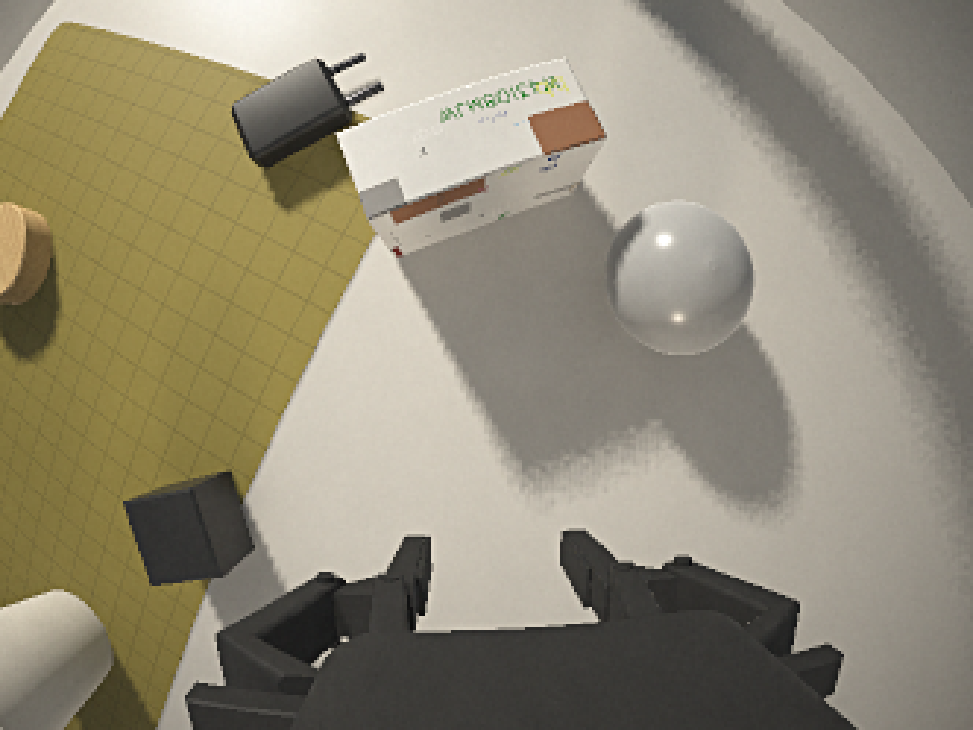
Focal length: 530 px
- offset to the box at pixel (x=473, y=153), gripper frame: left 0.7 centimetres, then up 12.0 centimetres, then back 0.7 centimetres
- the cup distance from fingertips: 21.1 centimetres
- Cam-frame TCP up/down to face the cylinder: up
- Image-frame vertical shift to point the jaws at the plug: up
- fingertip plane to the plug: 3.7 centimetres
